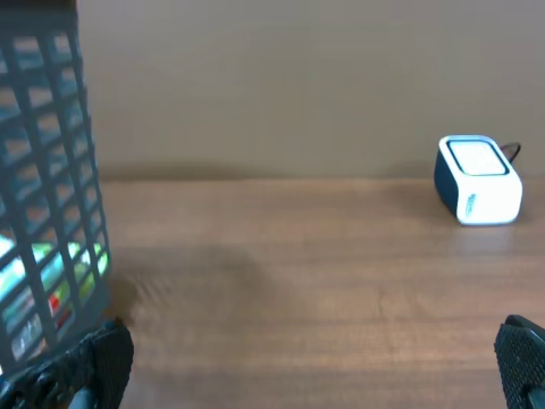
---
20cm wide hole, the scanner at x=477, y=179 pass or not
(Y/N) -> Y.
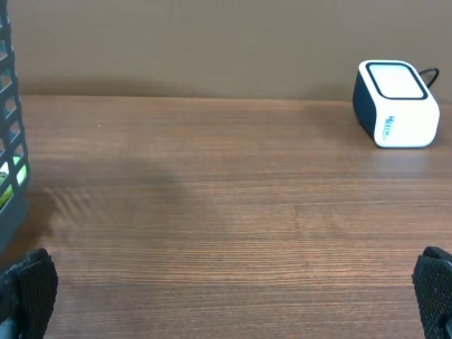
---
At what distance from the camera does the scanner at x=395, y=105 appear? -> Approximately 47.8cm.
